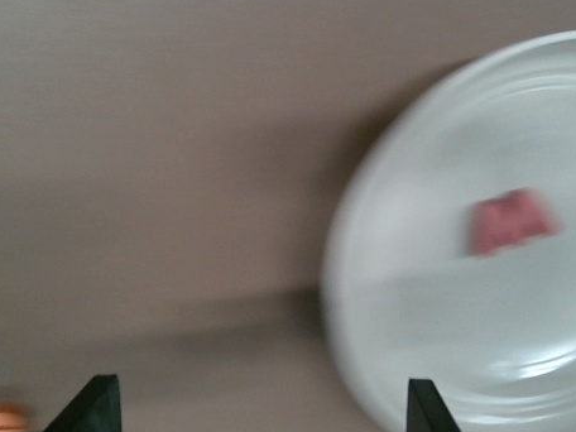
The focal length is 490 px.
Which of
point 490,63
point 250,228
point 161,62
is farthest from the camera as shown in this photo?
point 250,228

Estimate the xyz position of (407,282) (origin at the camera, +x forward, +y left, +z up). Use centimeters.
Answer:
(22.2, -5.4, -3.0)

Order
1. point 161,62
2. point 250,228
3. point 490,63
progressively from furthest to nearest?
1. point 250,228
2. point 161,62
3. point 490,63

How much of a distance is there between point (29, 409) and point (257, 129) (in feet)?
0.58

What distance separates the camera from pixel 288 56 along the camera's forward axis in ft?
0.65

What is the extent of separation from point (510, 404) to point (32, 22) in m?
0.28

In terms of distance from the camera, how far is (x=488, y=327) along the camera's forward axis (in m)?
0.23

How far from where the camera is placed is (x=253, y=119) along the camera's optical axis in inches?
8.05

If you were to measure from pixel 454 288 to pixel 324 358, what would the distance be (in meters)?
0.07

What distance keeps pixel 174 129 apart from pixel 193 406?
13.7 cm

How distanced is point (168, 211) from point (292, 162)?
5.8cm

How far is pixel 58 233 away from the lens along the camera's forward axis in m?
0.22

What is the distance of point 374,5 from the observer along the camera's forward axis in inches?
7.59

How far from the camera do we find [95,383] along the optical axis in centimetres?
14.2

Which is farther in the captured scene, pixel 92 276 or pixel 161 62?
pixel 92 276

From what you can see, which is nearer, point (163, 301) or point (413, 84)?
point (413, 84)

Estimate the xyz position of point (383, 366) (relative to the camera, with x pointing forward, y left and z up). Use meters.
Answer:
(0.225, -0.044, -0.070)

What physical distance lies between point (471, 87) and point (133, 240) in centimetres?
15.6

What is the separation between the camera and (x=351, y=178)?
213 millimetres

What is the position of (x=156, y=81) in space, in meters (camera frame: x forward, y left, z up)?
(0.199, 0.053, 0.055)

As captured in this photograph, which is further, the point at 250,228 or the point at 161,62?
the point at 250,228

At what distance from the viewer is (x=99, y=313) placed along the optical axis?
228 millimetres

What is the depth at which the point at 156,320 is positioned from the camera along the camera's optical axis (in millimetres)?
230
